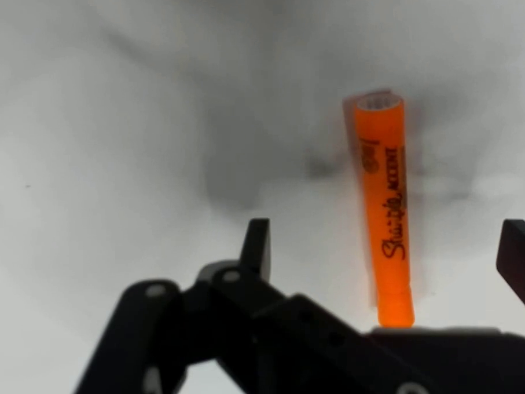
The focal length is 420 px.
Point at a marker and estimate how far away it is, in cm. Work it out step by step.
Pixel: (378, 108)
Opposite edges: (366, 210), (407, 208)
Span in the image = √((407 − 366)² + (210 − 208)²) = 41 px
Real span ≈ 1.6 cm
Distance from the camera = focal length × real span ÷ span in the image = 420 × 1.6 ÷ 41 = 16.4 cm
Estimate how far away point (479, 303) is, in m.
0.22
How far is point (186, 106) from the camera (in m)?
0.16
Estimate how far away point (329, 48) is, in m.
0.15
